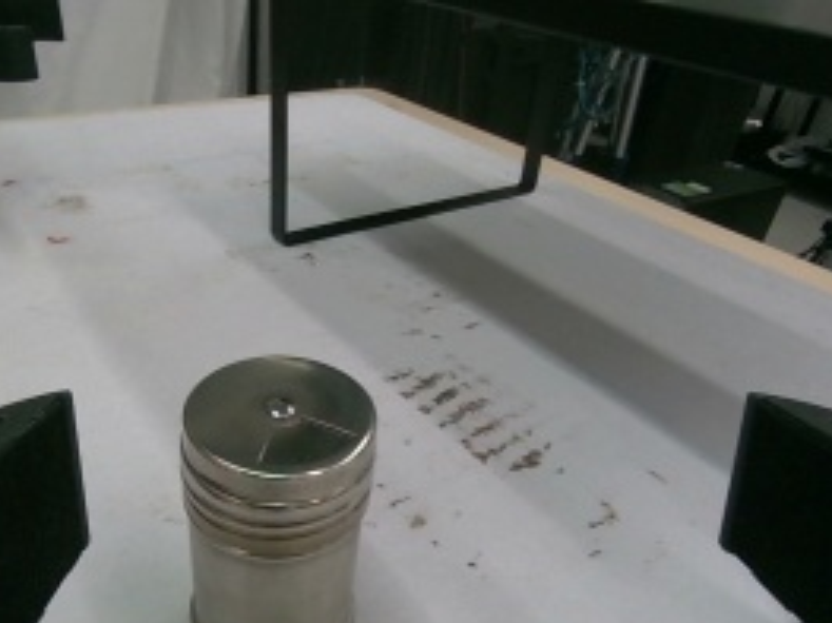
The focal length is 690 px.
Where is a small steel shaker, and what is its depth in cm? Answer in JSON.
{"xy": [279, 412], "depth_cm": 14.3}
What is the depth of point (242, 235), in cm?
39.7
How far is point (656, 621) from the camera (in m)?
0.20
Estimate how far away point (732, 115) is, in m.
2.26
